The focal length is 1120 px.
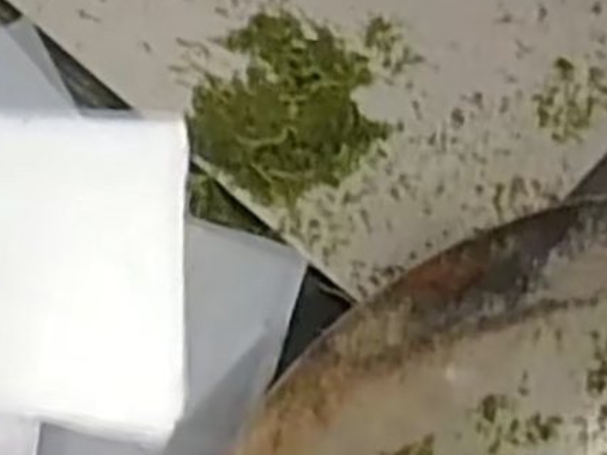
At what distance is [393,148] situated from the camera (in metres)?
0.771

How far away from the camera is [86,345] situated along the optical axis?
25.63 inches

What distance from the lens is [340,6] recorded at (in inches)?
32.56

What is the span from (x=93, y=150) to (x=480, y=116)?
0.893 ft

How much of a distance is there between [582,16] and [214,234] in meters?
0.351

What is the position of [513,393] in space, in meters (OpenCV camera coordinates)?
(0.129, 0.104, 0.752)

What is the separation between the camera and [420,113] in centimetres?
79.3

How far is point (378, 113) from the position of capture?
78.5cm

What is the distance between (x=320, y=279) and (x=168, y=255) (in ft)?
0.316

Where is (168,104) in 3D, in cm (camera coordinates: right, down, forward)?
(-9.2, -8.3, 74.9)

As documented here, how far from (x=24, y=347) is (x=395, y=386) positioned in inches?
8.72

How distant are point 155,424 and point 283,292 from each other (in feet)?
0.398

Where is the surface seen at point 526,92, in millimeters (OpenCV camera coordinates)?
(154, -97, 824)

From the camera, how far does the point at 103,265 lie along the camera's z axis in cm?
68.1

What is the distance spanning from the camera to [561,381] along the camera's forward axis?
76.7cm

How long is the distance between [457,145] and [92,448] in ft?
1.076

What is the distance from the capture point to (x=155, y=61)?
2.520 ft

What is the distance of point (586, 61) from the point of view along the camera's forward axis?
854mm
